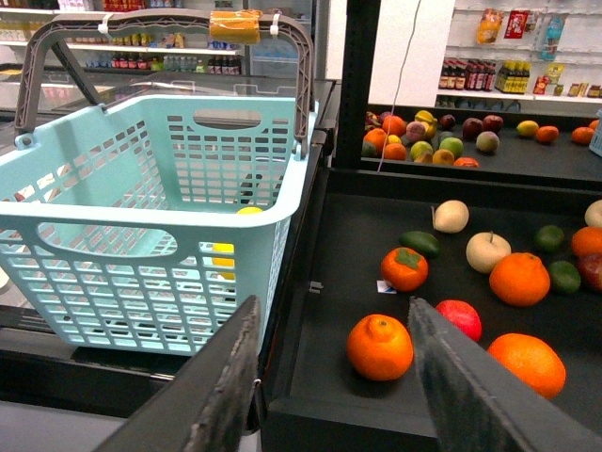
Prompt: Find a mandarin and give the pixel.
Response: x=379, y=345

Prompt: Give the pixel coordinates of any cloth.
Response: no cloth visible

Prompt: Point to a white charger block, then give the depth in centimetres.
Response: not in this picture

